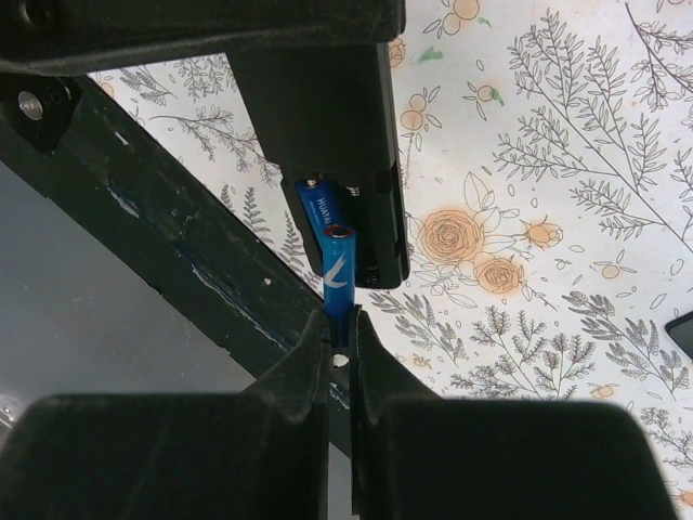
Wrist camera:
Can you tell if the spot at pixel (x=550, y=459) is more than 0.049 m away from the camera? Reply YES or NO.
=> NO
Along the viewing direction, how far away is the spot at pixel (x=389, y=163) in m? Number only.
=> 0.110
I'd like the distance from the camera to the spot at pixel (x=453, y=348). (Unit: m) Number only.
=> 0.318
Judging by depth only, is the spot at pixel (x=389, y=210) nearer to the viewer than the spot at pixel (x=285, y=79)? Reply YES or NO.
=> NO
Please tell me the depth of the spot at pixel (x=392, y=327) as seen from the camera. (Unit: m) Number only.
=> 0.324
